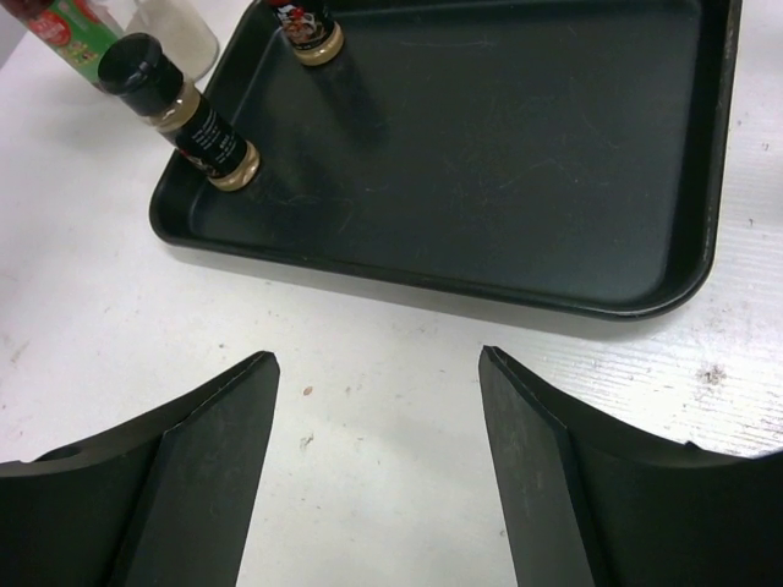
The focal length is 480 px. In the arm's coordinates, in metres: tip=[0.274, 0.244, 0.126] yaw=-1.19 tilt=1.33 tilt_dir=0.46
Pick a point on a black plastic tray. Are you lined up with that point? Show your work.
Black plastic tray: at (512, 152)
Where the gripper would land if it went straight down: (453, 422)
Error right in the picture ≈ 0.047 m
Error up in the picture ≈ 0.153 m
Picture right, in the arm's axes = (cos(yaw), sin(yaw)) = (cos(-1.19), sin(-1.19)) = (0.372, -0.928)
Picture up, in the arm's axes = (-sin(yaw), cos(yaw)) = (0.928, 0.372)
Move = error right × picture right + error up × picture up = 0.047 × (0.372, -0.928) + 0.153 × (0.928, 0.372) = (0.159, 0.013) m
Target = tip + move = (0.274, 0.244) + (0.159, 0.013) = (0.433, 0.257) m
Length of the move = √(0.159² + 0.013²) = 0.160 m
Lined up (within 0.02 m)? 0.160 ≥ 0.02, so no
